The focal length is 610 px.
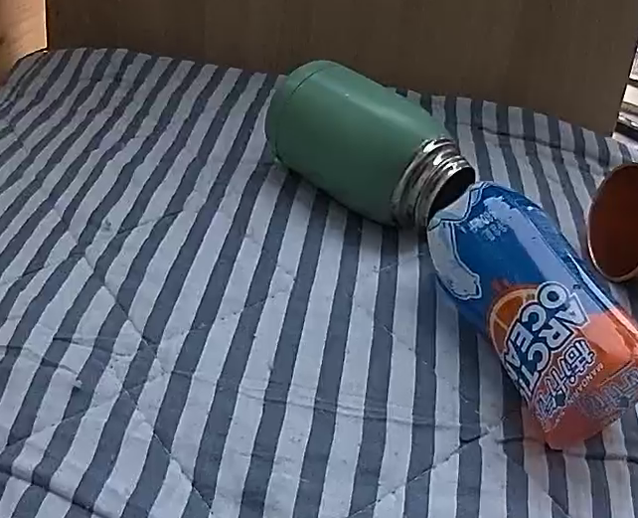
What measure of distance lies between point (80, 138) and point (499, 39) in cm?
34.8

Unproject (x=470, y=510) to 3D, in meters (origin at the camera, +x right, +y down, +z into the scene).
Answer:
(0.062, 0.099, 0.226)

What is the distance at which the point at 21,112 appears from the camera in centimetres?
45.5

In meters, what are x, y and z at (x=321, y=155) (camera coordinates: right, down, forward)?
(0.002, -0.061, 0.360)

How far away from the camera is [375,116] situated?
13.57 inches

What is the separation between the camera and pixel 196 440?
240 mm

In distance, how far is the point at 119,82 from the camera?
1.616 ft

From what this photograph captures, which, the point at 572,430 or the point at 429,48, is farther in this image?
the point at 429,48

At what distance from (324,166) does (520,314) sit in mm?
157

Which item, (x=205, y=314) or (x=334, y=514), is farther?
(x=205, y=314)

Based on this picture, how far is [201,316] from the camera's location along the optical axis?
0.295m

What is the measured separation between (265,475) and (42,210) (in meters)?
0.230

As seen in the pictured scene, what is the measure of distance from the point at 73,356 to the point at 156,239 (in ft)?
0.299

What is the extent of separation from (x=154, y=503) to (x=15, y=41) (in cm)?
52.6

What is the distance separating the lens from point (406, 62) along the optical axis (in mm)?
512

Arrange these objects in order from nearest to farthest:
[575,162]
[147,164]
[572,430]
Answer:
[572,430] < [147,164] < [575,162]

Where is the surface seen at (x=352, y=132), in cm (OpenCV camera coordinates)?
(1.9, -7.3, 34.7)

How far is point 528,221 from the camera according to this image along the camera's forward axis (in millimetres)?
274

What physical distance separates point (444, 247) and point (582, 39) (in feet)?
1.027

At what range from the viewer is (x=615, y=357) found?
0.717ft

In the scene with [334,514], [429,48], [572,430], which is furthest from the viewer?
[429,48]

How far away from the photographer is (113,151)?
409 mm
